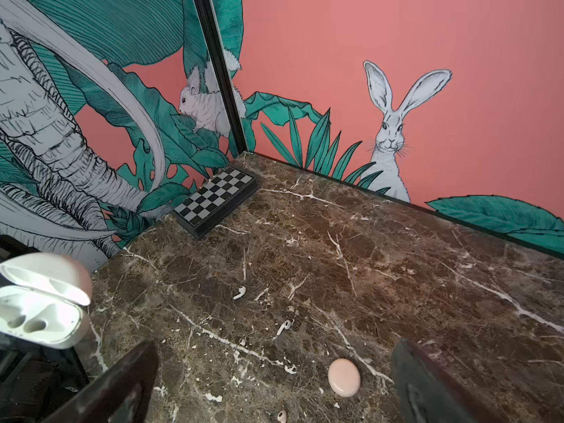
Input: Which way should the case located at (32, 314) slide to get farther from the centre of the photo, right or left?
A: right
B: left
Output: B
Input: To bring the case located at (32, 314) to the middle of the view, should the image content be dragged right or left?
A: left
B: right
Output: B
